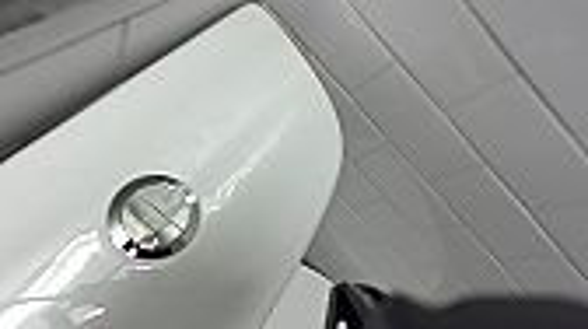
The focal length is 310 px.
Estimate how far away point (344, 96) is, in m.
0.407
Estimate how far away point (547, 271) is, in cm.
40.4
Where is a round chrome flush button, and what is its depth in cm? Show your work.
Position in the image: (155, 215)
Edge pixels: (154, 176), (154, 257)
Size in pixels = 257 - 176 = 81 px
Real size ≈ 6.0 cm
Distance from the camera = focal length · real size / size in pixels = 310 · 6.0 / 81 = 23.0 cm
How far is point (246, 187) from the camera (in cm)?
27.2
